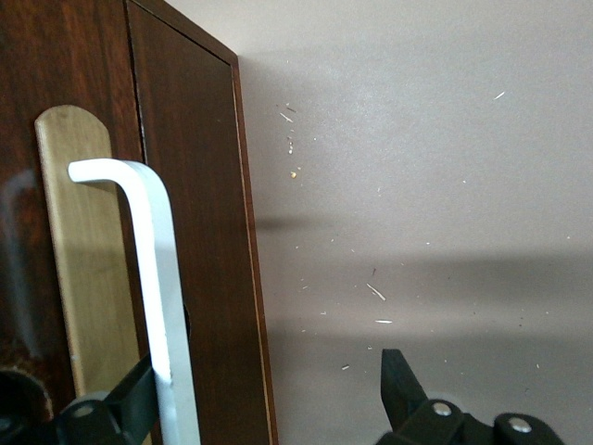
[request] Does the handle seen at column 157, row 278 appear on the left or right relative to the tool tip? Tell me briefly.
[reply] Easy: left.
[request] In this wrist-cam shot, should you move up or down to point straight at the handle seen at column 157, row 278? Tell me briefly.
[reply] Looks like up.
